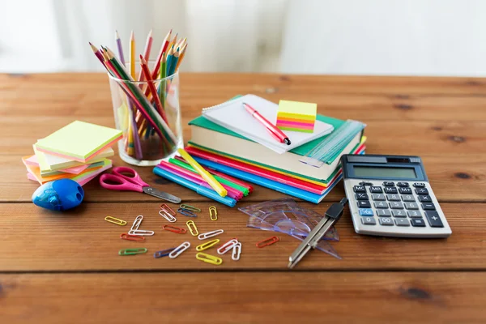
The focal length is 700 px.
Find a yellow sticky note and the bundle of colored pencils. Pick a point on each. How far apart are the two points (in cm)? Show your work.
Yellow sticky note: at (78, 140), depth ≈ 86.9 cm
Bundle of colored pencils: at (146, 95), depth ≈ 86.6 cm
Gap across the image ≈ 10.0 cm
Depth gap = 86.9 - 86.6 = 0.3 cm
Straight-line distance = sqrt(gap across the image^2 + depth gap^2) = sqrt(10.0^2 + 0.3^2) = 10.0 cm
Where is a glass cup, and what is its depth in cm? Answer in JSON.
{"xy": [147, 118], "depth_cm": 87.7}
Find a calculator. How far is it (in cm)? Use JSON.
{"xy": [392, 197], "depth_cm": 80.9}
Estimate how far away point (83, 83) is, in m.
1.169
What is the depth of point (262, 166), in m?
0.874
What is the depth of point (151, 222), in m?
0.800
